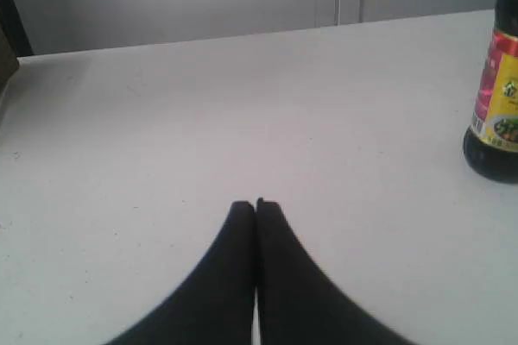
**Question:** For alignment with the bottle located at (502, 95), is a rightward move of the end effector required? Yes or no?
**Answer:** yes

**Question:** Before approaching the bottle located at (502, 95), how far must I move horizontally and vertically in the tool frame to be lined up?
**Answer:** It's 194 millimeters right and 28 millimeters down.

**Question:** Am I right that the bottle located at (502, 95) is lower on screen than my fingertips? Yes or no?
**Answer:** No.

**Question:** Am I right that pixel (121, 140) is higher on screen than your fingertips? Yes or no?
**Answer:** Yes.

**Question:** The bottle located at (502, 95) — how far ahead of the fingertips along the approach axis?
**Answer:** Around 217 millimeters forward.

